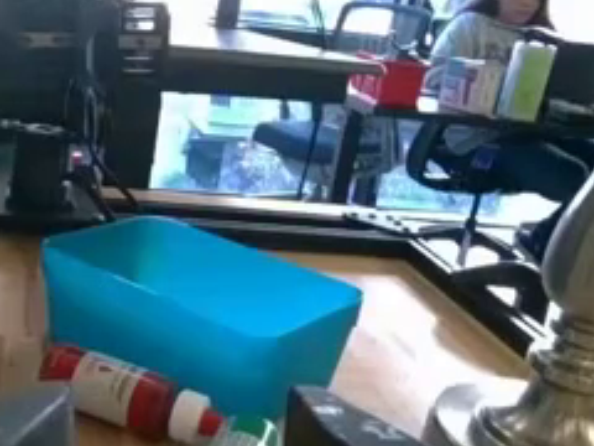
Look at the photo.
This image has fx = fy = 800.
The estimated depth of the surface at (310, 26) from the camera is 350.7 cm.
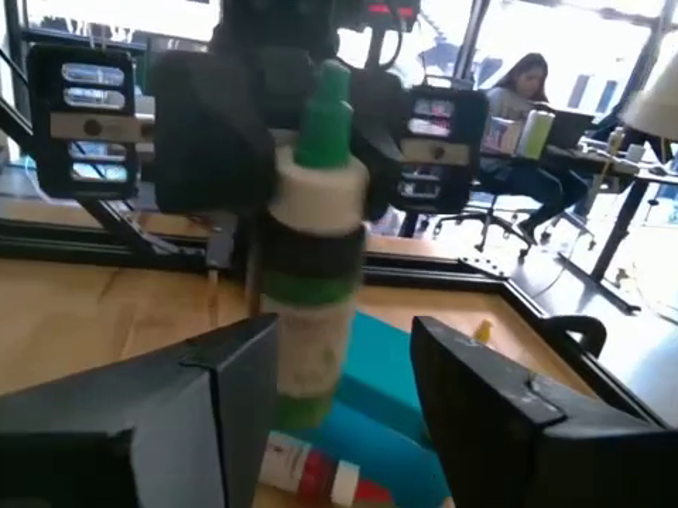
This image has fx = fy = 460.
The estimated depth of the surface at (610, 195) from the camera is 343.3 cm.
